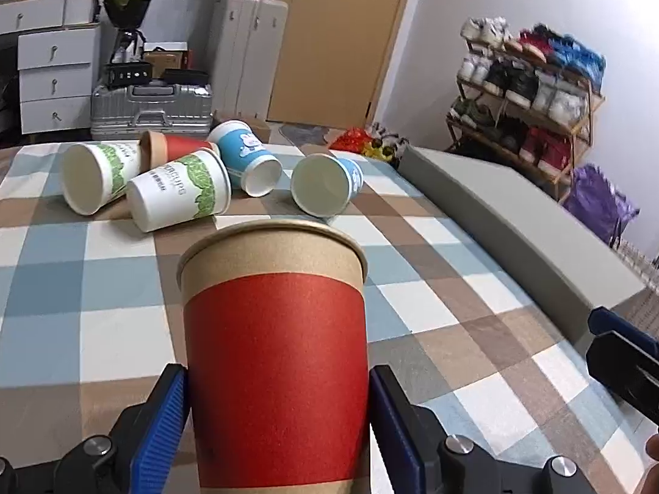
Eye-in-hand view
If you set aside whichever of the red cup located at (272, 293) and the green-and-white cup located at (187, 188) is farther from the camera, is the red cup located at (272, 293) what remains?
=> yes
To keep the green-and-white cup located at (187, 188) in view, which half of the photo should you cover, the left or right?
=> right
